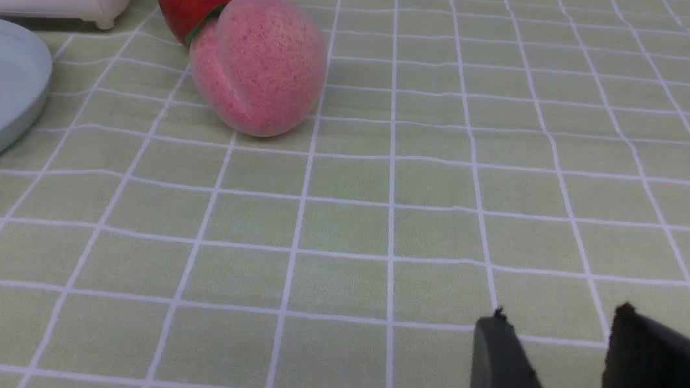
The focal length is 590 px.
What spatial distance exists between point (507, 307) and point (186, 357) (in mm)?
142

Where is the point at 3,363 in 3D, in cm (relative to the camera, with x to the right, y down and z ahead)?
(-13.8, 6.9, 23.4)

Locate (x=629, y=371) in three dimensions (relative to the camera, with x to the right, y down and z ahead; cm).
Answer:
(4.9, 3.0, 10.2)

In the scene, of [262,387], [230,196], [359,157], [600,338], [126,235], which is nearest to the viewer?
[262,387]

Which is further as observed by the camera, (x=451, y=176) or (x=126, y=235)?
(x=451, y=176)

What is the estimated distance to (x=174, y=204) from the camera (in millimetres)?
309

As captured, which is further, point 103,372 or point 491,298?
point 491,298

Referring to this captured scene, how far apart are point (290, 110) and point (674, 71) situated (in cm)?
28.8

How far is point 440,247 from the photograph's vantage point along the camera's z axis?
294mm

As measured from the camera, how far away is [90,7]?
416 mm

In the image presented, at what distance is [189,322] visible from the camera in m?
0.253

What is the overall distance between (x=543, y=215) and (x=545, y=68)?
16.2 centimetres

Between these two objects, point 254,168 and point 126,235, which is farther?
point 254,168

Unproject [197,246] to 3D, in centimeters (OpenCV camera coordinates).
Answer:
(-7.2, 2.6, 28.7)

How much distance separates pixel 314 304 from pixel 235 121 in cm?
12.4

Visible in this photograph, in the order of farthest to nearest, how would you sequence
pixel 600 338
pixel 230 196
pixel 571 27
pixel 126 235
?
1. pixel 571 27
2. pixel 230 196
3. pixel 126 235
4. pixel 600 338

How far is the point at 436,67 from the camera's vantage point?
1.410 feet

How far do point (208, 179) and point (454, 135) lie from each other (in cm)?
15.2

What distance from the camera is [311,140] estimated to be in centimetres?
35.8

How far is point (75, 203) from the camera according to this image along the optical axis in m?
0.305

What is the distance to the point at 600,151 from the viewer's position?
0.360m

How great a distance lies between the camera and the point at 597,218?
1.036ft

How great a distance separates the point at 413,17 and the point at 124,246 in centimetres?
31.2
